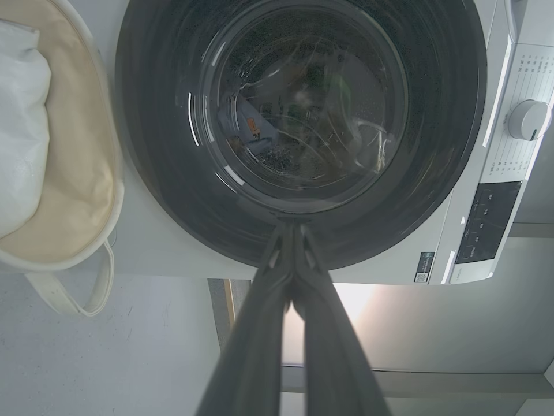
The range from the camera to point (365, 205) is 434 millimeters.
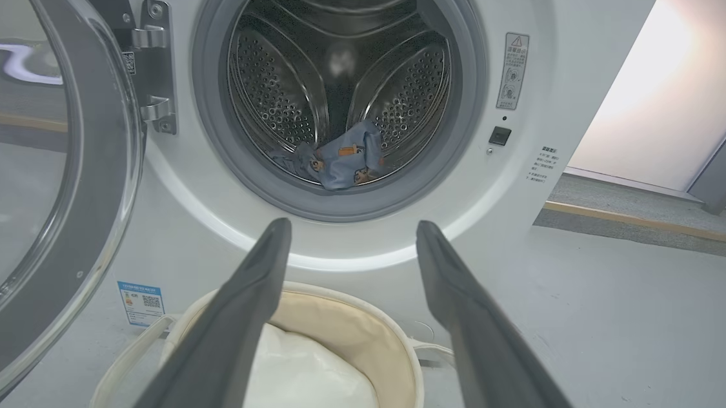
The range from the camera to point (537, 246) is 1076 millimeters.
